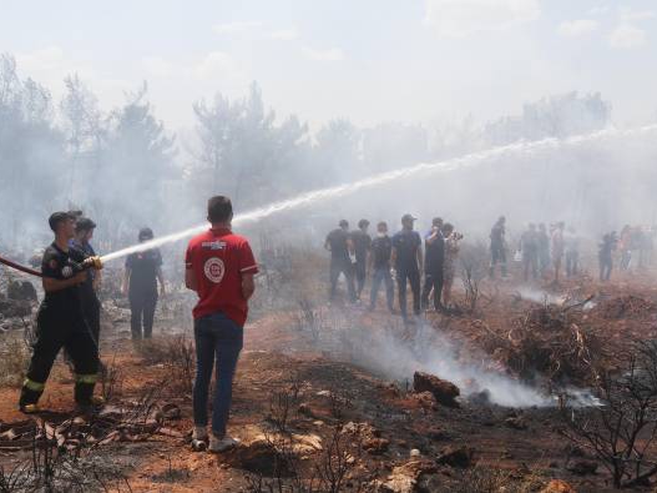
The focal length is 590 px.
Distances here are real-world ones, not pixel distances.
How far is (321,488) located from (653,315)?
9799 millimetres

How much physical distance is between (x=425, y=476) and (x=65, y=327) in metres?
3.10

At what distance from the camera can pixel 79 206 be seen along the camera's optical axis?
28.0 meters

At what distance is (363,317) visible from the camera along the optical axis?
36.1ft

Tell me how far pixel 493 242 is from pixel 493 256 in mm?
416

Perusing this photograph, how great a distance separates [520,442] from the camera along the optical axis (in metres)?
5.26

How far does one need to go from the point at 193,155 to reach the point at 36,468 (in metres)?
33.8

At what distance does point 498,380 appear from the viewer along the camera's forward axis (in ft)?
25.8

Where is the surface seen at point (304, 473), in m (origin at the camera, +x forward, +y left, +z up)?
(3.93, 0.16, -1.51)

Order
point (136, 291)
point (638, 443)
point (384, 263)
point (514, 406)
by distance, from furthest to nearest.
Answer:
point (384, 263) > point (136, 291) > point (514, 406) > point (638, 443)

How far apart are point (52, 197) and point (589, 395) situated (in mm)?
28444

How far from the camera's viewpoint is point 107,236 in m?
23.7

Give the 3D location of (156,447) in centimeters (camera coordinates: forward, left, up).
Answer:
(430, 128, -149)

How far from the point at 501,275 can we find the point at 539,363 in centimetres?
1094

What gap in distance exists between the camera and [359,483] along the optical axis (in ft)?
11.0

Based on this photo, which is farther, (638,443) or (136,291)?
(136,291)

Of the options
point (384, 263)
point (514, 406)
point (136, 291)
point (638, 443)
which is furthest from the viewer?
point (384, 263)

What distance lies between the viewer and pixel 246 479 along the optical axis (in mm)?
3745

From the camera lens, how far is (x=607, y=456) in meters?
4.39

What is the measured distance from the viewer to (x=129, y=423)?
4495 millimetres

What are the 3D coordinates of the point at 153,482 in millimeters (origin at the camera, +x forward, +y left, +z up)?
(3720, 1120, -1512)

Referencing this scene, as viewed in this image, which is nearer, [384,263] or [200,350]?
[200,350]

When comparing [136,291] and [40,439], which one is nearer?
[40,439]
